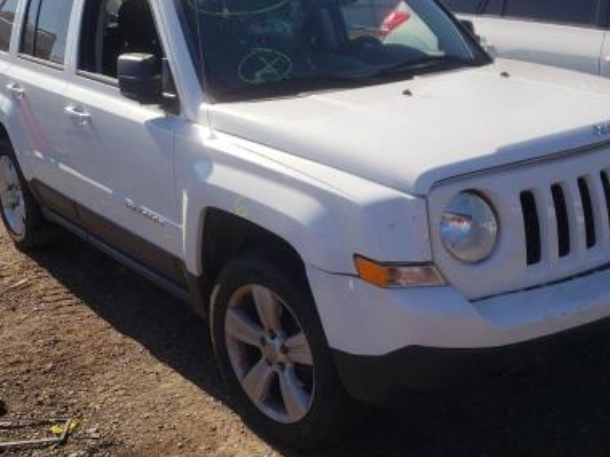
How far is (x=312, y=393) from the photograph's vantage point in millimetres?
3101

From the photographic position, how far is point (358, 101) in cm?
332

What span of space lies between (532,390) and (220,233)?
1527 millimetres

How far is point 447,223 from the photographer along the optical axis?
2.63 metres

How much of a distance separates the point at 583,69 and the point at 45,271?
390cm

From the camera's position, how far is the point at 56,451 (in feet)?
11.5

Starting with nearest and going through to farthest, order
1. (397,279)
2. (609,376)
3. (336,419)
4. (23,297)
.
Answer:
(397,279)
(336,419)
(609,376)
(23,297)

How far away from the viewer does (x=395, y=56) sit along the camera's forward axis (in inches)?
155

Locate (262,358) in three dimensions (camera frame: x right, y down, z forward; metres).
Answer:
(-0.17, 0.52, 3.29)

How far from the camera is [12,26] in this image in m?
5.32

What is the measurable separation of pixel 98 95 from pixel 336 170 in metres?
1.87

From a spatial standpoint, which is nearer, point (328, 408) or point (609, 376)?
point (328, 408)

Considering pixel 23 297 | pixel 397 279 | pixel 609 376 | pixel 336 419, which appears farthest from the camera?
pixel 23 297

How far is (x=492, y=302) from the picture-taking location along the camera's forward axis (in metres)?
2.65

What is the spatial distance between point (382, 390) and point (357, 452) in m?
0.67

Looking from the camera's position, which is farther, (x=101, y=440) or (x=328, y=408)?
(x=101, y=440)

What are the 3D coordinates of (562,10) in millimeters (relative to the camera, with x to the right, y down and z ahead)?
(1869, -1582, 5814)

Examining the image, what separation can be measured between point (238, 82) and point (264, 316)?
40.7 inches

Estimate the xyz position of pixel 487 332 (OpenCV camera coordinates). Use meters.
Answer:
(0.57, 0.33, 2.57)

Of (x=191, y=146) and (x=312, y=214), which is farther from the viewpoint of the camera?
(x=191, y=146)

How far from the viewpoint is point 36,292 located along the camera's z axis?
17.1 ft

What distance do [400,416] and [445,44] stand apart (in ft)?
6.21

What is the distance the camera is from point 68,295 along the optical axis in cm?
512
